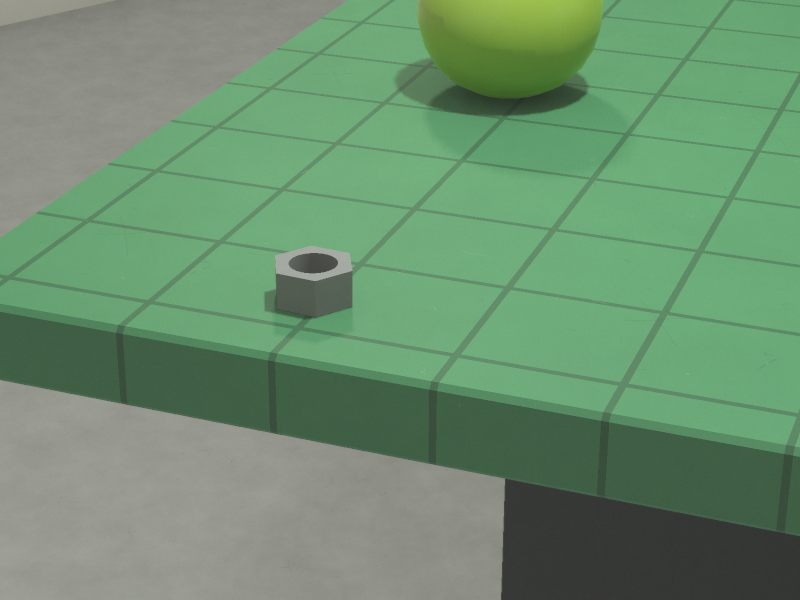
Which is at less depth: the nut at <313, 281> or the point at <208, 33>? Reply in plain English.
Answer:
Going with the nut at <313, 281>.
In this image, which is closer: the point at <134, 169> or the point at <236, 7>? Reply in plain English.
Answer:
The point at <134, 169>.
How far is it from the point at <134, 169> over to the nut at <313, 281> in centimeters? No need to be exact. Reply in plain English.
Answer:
Around 16 centimetres, point to point.
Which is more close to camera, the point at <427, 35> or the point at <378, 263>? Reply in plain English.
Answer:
The point at <378, 263> is nearer the lens.
